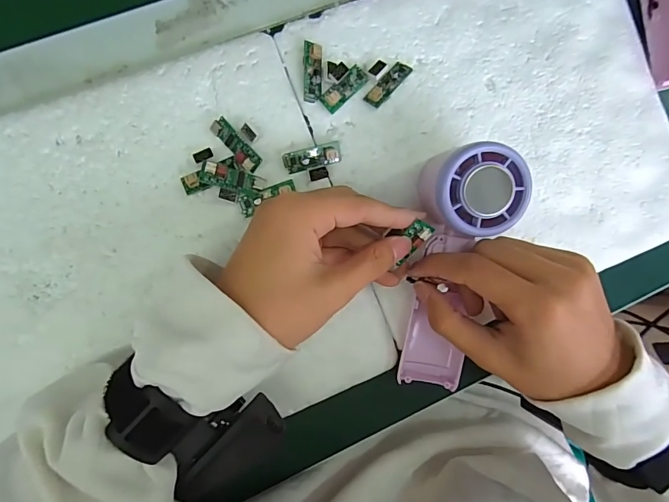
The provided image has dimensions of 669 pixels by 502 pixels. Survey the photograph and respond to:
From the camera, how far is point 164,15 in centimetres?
28.3

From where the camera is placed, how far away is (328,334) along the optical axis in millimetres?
292

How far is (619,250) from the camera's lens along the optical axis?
1.046 ft

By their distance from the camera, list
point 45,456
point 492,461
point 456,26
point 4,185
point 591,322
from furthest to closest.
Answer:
point 492,461 → point 456,26 → point 4,185 → point 591,322 → point 45,456

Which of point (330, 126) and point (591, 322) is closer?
point (591, 322)

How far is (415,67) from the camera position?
29.9cm

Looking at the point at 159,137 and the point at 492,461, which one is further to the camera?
the point at 492,461

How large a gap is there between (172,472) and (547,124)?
1.119ft

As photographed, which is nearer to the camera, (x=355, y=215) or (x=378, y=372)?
(x=355, y=215)

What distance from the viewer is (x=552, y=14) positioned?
1.038 feet

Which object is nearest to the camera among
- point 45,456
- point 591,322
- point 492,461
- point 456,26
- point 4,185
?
point 45,456

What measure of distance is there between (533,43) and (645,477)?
0.979ft

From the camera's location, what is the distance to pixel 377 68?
0.28 m

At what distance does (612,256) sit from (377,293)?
18.7cm

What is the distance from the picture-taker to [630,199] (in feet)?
1.06

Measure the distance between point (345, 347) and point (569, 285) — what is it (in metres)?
0.15

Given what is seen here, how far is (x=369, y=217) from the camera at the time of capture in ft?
0.80

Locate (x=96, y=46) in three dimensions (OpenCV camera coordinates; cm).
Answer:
(-16.2, -13.9, 28.1)

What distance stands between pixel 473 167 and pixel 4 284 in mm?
297

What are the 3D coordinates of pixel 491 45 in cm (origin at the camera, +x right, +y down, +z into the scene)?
(11.7, -15.3, 30.8)

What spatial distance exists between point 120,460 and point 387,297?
0.18 m

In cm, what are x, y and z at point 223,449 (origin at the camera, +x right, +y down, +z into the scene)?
(-6.2, 11.1, 23.1)

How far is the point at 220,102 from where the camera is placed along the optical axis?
0.911 ft
